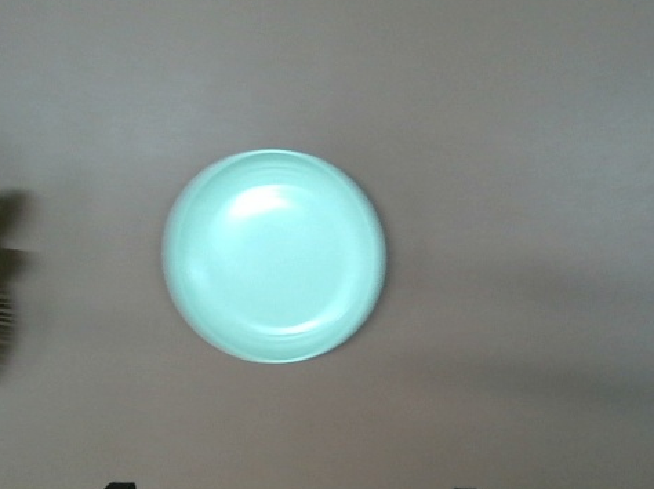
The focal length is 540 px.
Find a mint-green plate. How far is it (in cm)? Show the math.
Location: (273, 251)
Endpoints: (163, 256), (384, 256)
Apparent span = 384 - 163 = 221 px
Actual span ≈ 20.8 cm
Distance from the camera = focal length × actual span / apparent span = 540 × 20.8 / 221 = 50.8 cm
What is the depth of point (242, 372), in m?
0.55
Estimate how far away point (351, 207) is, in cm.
50.0
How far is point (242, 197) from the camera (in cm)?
50.7
